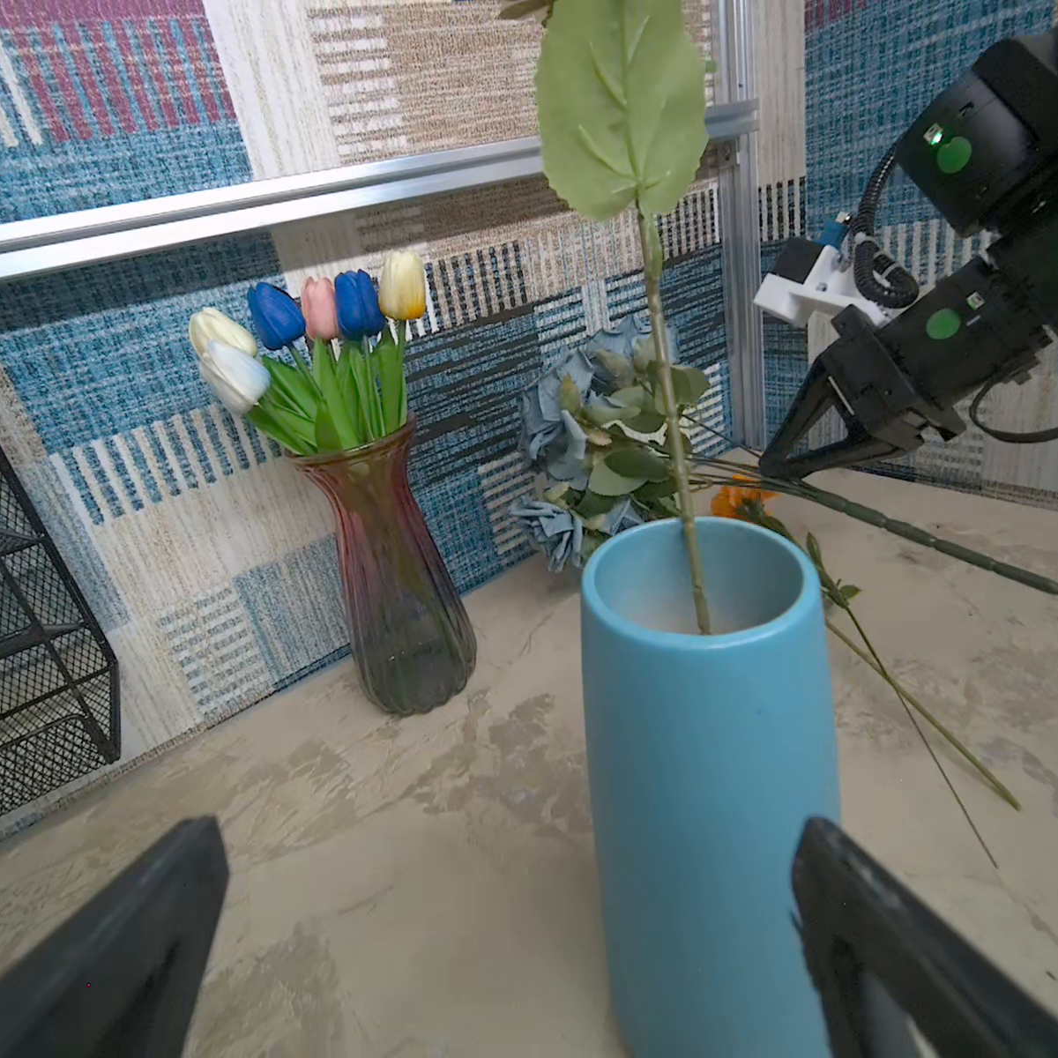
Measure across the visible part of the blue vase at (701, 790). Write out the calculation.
Physical size ≈ 7.6 cm
Opposite edges: (591, 797), (838, 782)
Size in pixels = √((838 − 591)² + (797 − 782)²) = 247 px
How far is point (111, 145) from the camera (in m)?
0.421
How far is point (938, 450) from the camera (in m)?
0.677
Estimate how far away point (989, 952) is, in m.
0.267
